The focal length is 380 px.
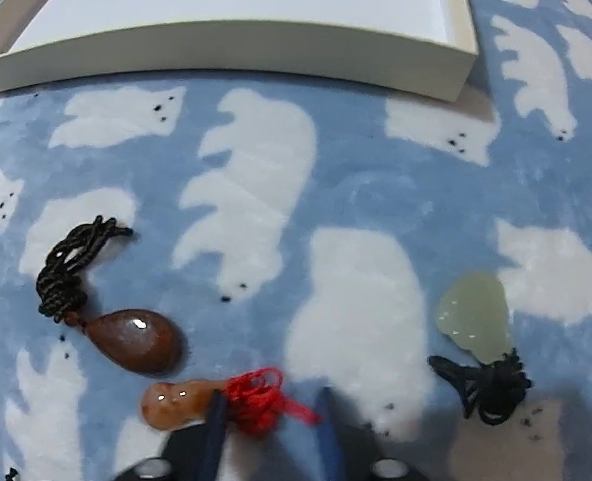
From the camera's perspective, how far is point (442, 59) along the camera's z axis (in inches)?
5.38

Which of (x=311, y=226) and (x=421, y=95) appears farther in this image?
(x=421, y=95)

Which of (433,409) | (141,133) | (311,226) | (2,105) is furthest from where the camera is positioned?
(2,105)

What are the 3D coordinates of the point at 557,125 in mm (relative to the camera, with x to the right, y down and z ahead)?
(140, -68, 159)

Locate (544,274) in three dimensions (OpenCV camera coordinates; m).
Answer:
(0.105, 0.010, 0.133)

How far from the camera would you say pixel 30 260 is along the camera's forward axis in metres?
0.144

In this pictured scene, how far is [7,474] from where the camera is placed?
106 mm

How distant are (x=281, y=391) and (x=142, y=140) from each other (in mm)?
127

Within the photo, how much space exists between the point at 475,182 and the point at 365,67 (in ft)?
0.226

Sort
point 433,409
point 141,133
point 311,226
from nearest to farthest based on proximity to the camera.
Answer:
point 433,409 < point 311,226 < point 141,133

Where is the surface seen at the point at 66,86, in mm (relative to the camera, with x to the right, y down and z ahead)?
(-135, -100, 183)

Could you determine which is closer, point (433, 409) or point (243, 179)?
point (433, 409)

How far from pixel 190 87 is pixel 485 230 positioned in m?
0.151

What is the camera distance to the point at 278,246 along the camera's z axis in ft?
0.461

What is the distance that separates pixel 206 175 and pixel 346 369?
0.095 meters

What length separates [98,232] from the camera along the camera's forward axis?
0.453ft

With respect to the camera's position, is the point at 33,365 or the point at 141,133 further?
the point at 141,133

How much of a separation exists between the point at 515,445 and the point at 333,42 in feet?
0.579

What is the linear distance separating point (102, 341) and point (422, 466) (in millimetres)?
127

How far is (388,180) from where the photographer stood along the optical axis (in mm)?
149

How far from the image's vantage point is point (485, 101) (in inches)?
6.47

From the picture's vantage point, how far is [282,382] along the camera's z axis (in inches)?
4.84

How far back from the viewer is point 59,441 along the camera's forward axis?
11.5 cm
